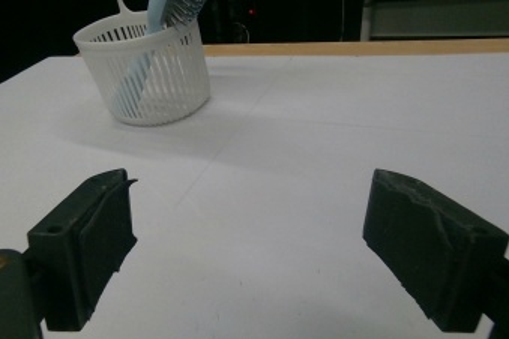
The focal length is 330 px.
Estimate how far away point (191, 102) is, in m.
0.348
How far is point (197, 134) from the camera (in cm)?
32.5
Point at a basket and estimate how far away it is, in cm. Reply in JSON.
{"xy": [147, 68], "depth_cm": 30.4}
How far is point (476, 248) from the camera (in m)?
0.064
